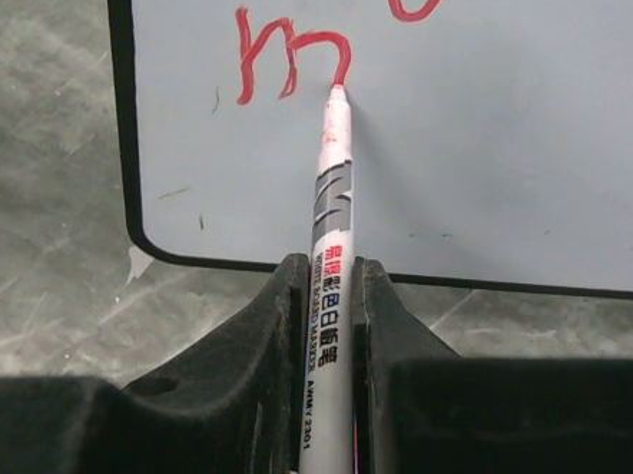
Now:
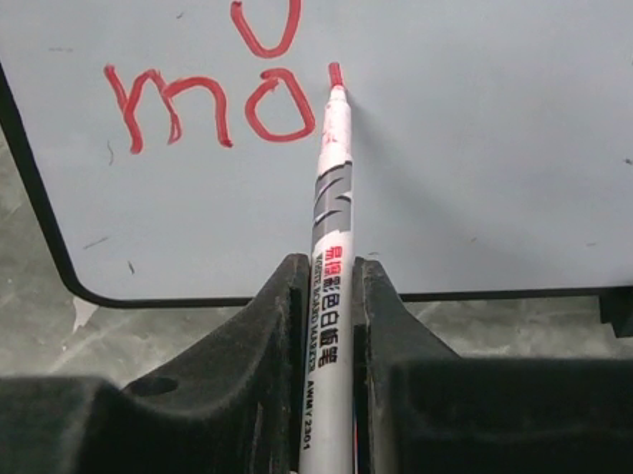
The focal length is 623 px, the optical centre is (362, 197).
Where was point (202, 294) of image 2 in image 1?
[272, 254]
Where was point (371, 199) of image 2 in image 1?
[467, 172]
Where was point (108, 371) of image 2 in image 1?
[161, 326]
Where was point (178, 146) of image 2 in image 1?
[287, 102]
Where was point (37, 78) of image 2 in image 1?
[168, 11]
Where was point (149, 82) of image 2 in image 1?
[278, 30]
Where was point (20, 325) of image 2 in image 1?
[73, 272]
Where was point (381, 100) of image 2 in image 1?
[505, 72]
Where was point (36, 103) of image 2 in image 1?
[158, 38]
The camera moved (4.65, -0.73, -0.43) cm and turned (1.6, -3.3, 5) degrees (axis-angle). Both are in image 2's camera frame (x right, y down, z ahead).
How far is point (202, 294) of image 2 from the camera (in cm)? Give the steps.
Match in image 1: (272, 254)
Lens distortion: small
With the camera's turn undone = (272, 254) rotated by (-1.6, 3.3, -5) degrees = (314, 277)
Disparity in x = 314 - 202 = 112 px
Pixels from centre = 314 - 362 = -48 px
Depth = (focal length * move right - pixels from centre * move ahead) / disparity = (623 * 4.65 - (-48) * (-0.43)) / 112 = (2896.95 - 20.64) / 112 = 2876.31 / 112 = 25.7 cm
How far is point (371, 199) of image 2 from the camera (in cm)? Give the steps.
Match in image 1: (467, 172)
Lens distortion: small
With the camera's turn undone = (467, 172) rotated by (-1.6, 3.3, -5) degrees = (502, 178)
Disparity in x = 502 - 371 = 131 px
Pixels from centre = 502 - 362 = 140 px
Depth = (focal length * move right - pixels from centre * move ahead) / disparity = (623 * 4.65 - 140 * (-0.43)) / 131 = (2896.95 - (-60.2)) / 131 = 2957.15 / 131 = 22.6 cm
